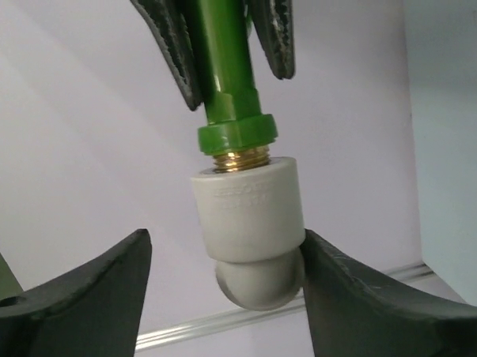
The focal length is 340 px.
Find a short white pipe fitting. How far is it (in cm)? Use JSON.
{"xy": [248, 201], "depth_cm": 10.6}
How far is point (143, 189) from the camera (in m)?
0.696
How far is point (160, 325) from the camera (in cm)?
82.8
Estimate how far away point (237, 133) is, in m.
0.106
